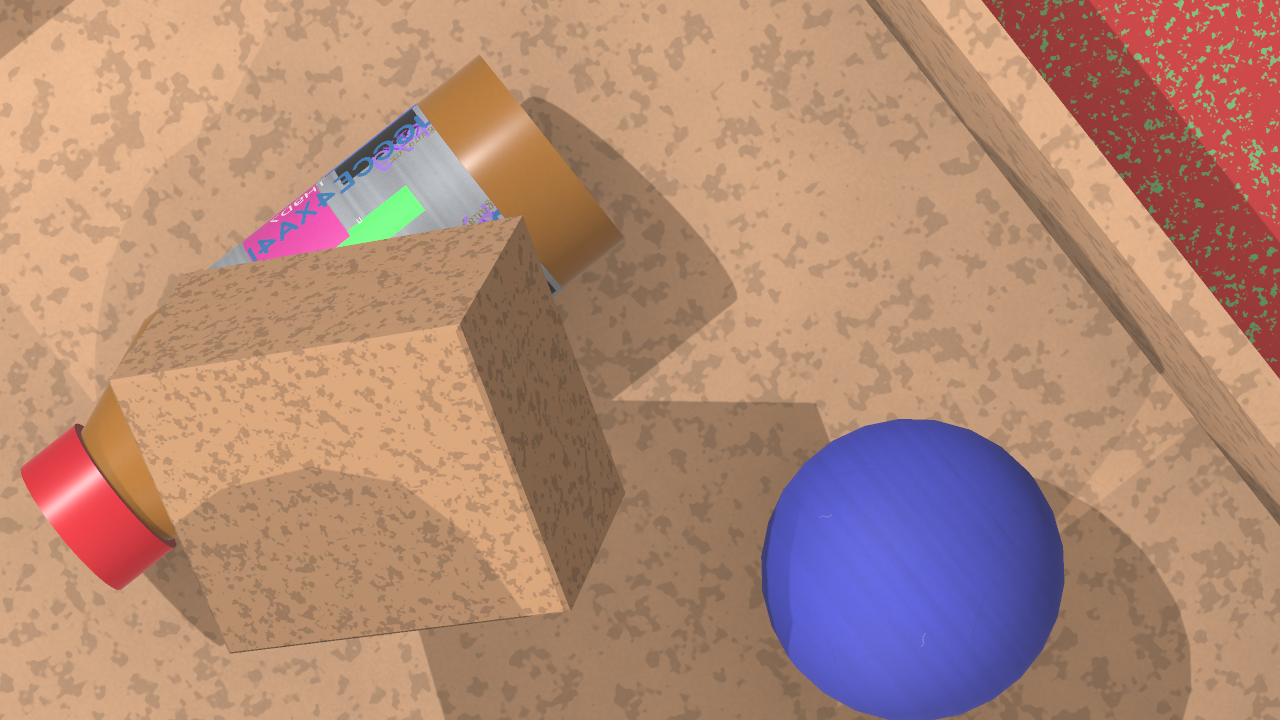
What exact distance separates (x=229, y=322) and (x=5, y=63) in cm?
10.8

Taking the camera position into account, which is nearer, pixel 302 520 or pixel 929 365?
pixel 302 520

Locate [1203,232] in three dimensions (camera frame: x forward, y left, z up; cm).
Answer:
(65.7, -11.1, 2.5)

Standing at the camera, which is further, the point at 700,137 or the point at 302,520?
the point at 700,137

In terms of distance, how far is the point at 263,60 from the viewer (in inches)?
25.71

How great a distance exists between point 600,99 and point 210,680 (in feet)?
0.451

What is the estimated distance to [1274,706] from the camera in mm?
656

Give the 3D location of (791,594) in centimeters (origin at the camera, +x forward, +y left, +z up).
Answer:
(61.1, -2.8, -4.3)

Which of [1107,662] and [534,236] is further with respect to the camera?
[1107,662]

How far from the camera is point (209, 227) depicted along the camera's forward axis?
2.145 ft

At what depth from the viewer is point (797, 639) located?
614 millimetres

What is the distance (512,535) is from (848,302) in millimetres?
117

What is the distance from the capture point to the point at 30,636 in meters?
0.655

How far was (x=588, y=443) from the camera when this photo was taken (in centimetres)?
58.7

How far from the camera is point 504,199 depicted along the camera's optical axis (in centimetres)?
60.9

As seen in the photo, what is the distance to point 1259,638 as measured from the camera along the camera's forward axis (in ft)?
2.150

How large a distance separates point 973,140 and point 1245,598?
0.105 m

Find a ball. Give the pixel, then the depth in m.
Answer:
(912, 570), 0.599 m
